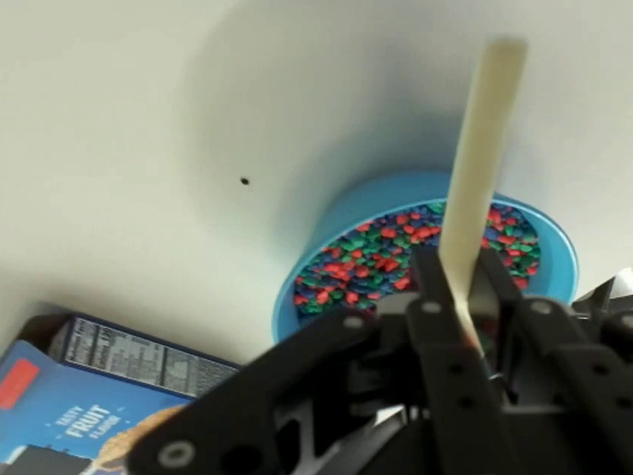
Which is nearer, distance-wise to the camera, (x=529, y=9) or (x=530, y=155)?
(x=529, y=9)

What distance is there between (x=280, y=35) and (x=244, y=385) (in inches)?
7.79

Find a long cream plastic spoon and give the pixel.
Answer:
[482,140]

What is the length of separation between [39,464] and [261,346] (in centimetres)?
17.5

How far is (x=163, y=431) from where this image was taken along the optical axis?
9.1 cm

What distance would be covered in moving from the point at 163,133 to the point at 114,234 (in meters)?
0.077

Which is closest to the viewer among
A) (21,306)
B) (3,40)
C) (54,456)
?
(3,40)

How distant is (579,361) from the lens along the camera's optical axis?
3.85 inches

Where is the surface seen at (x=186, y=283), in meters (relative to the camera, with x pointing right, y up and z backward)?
(-0.083, -0.030, -0.361)

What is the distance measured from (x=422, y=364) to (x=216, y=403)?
3.7cm

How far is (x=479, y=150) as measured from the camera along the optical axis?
0.140 meters

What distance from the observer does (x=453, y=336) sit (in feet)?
0.373

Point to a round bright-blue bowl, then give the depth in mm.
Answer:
(375, 192), 285 mm

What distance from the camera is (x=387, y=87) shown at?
28.1cm

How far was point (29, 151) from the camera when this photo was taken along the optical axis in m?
0.287

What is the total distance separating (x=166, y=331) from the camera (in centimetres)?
39.1

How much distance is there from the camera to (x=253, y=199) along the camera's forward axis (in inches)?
12.62

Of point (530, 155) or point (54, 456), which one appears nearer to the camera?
point (530, 155)

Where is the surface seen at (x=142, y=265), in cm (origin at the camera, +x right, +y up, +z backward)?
(-10.7, -1.7, -34.7)
